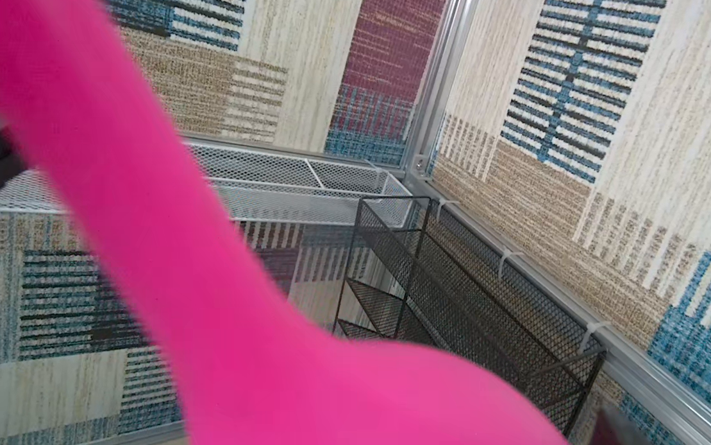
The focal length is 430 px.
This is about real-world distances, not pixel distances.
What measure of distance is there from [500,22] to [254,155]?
0.374 metres

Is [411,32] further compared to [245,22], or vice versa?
[411,32]

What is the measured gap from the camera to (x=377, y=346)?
68mm

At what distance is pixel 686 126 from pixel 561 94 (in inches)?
5.91

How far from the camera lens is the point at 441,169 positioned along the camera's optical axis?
67.9 cm

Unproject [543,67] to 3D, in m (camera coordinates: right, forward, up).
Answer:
(0.237, 0.502, 0.182)

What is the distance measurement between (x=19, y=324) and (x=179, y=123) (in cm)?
29.0

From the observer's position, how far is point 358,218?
1.953ft

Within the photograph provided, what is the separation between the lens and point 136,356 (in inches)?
26.91

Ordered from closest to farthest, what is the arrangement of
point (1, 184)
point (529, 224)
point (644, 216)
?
1. point (1, 184)
2. point (644, 216)
3. point (529, 224)

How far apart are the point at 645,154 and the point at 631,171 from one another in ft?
0.070

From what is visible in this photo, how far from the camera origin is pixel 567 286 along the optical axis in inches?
18.94

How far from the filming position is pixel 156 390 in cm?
72.5

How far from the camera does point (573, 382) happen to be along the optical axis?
1.375ft

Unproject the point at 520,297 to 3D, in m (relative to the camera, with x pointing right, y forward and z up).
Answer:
(0.199, 0.499, -0.084)

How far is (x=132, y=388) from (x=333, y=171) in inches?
16.11

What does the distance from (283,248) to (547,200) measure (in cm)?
40.3

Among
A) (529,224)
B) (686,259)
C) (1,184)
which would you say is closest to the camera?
(1,184)

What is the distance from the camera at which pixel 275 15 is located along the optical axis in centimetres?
54.6

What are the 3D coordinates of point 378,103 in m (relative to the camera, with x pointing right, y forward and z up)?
(0.040, 0.662, 0.171)

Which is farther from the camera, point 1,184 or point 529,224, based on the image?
point 529,224

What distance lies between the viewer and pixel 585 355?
0.405 meters
